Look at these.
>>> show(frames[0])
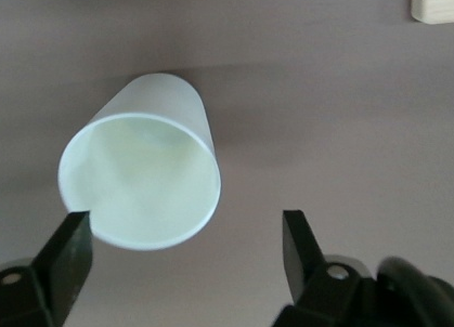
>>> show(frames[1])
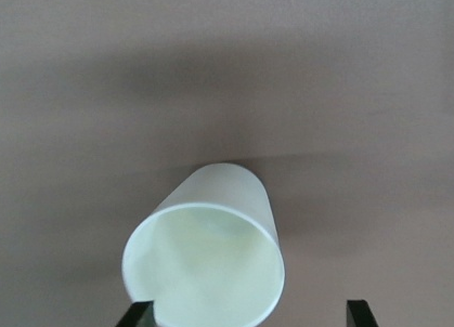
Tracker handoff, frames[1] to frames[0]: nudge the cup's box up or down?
up
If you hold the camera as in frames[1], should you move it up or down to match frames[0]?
down
